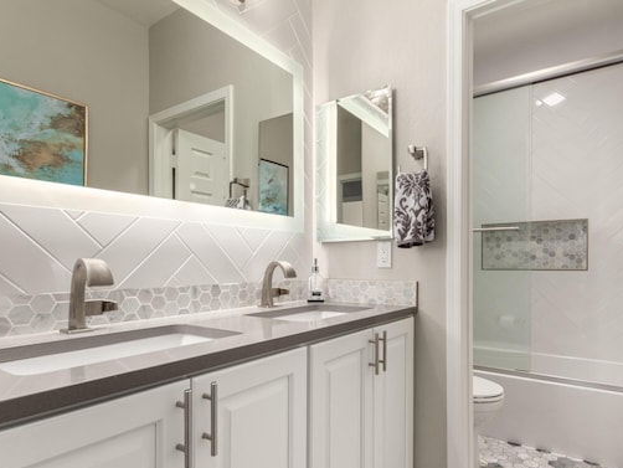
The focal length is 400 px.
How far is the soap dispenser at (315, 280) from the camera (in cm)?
189.1
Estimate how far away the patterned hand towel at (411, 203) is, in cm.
156.6
